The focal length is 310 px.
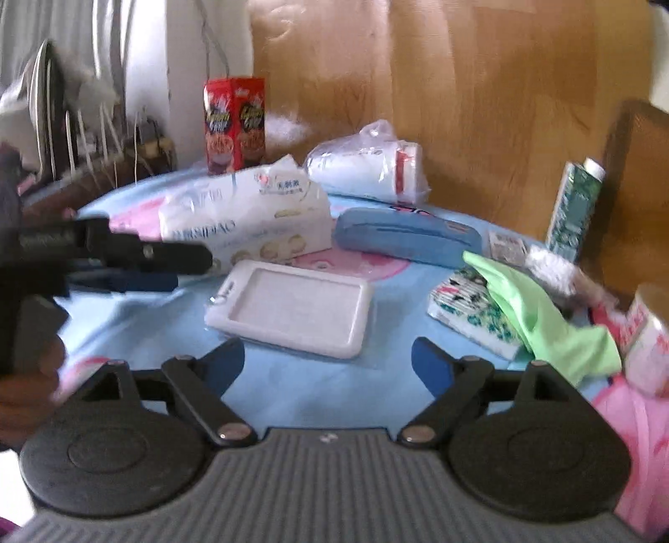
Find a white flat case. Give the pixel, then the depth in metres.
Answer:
[292,305], 0.207 metres

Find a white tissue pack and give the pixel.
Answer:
(246, 216)

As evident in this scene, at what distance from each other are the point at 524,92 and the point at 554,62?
68 millimetres

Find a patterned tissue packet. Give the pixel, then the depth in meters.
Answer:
(472, 317), 0.188 meters

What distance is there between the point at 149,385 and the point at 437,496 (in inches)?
3.14

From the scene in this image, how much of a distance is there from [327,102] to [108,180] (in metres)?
0.554

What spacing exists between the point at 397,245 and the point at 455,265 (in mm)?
57

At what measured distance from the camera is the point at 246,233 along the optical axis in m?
0.250

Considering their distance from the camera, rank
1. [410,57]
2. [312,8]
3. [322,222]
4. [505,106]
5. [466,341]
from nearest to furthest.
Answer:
[466,341]
[322,222]
[505,106]
[410,57]
[312,8]

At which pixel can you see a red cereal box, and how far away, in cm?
(234, 125), 47.0 cm

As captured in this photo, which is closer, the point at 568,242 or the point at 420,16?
the point at 568,242

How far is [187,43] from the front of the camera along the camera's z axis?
0.553 metres

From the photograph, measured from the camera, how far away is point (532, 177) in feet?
1.183

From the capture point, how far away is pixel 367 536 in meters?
0.032

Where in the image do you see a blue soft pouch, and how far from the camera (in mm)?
(405, 237), 284 mm

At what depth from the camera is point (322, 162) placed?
0.421 m

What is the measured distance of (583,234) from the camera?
0.948 ft

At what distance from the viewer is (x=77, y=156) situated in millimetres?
587

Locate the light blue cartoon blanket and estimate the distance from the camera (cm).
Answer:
(300, 384), 16.7 cm

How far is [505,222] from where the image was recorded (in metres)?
0.412

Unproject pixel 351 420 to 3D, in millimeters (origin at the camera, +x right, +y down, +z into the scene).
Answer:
(12, 78, 148)

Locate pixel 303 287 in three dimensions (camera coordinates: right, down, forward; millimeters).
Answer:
(-17, 12, 218)

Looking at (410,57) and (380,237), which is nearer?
(380,237)
